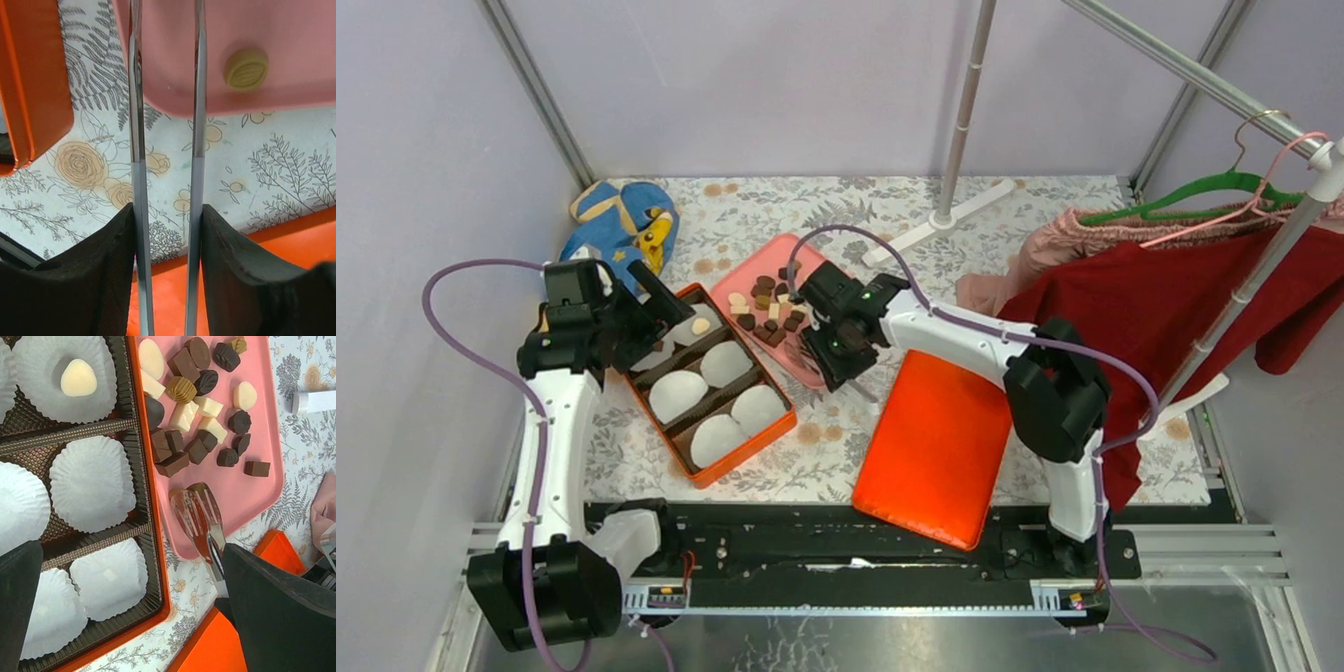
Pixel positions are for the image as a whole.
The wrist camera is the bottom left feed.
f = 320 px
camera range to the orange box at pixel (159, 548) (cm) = 32.9
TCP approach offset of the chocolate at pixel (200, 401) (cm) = 24.4
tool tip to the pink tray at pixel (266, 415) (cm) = 38.0
